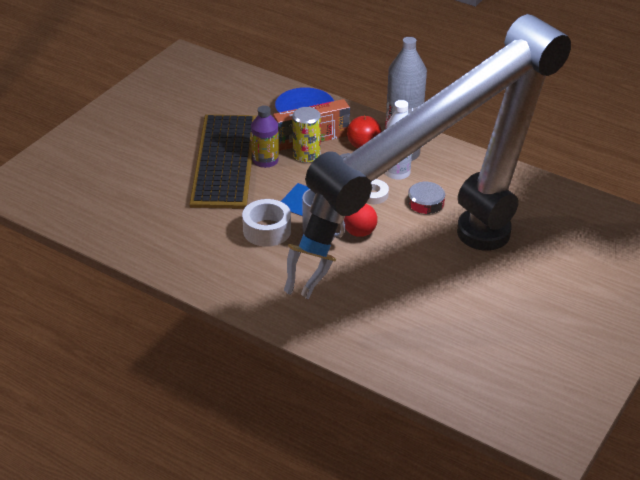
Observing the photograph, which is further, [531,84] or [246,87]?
[246,87]

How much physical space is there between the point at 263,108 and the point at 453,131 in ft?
4.511

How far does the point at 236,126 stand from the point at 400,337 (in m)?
0.803

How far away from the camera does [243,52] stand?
4350 mm

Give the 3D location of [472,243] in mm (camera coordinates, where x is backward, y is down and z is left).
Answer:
(-2577, 8, -334)

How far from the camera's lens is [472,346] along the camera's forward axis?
7.750 ft

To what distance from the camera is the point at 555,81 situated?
421.8 cm

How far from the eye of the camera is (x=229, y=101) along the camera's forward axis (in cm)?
301.7

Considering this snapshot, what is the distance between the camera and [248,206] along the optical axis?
261.8cm

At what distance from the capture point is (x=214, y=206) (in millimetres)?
2682

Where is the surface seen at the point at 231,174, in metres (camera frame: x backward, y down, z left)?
(-2.757, -0.154, 0.207)

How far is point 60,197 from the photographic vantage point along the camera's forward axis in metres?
2.714

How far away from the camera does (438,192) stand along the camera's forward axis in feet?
8.800

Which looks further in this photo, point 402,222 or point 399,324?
point 402,222

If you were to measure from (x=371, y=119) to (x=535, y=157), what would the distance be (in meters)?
1.195

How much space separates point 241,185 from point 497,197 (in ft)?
1.978

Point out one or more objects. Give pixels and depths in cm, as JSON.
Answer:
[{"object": "keyboard", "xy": [223, 163], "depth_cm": 279.4}]

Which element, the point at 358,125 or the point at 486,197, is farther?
the point at 358,125
